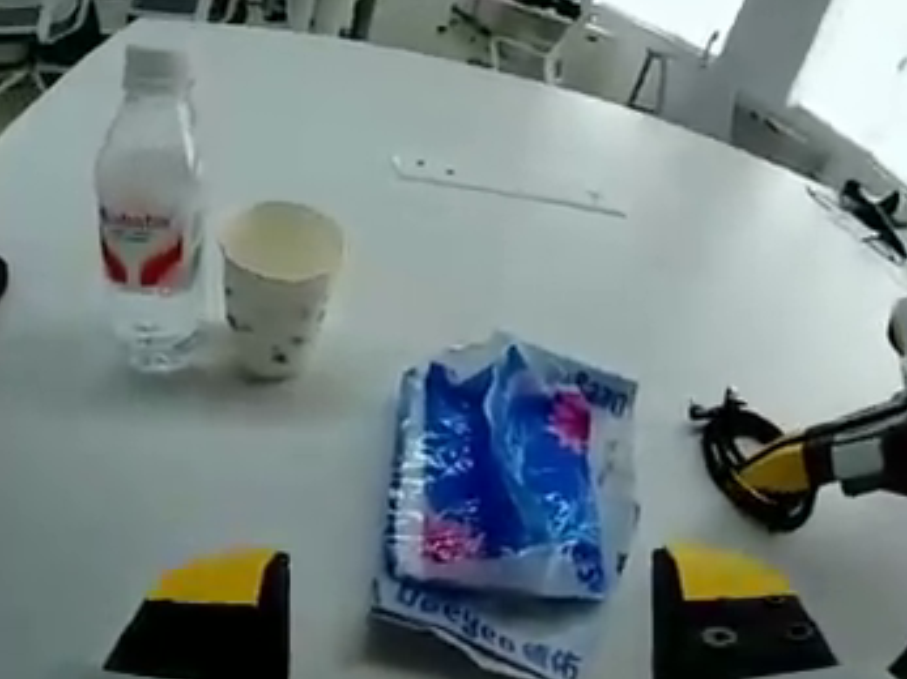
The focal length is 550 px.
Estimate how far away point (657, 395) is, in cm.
39.6
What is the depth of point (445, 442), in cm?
27.5
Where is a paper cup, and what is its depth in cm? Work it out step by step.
Location: (283, 252)
Opposite edges: (280, 202), (280, 377)
Apparent size = 377 - 202 = 175 px
Actual size ~ 9.7 cm
Distance = focal length * actual size / apparent size = 550 * 9.7 / 175 = 30.5 cm
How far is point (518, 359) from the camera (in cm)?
30.4
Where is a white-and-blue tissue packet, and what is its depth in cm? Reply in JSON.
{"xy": [511, 513], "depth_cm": 23.4}
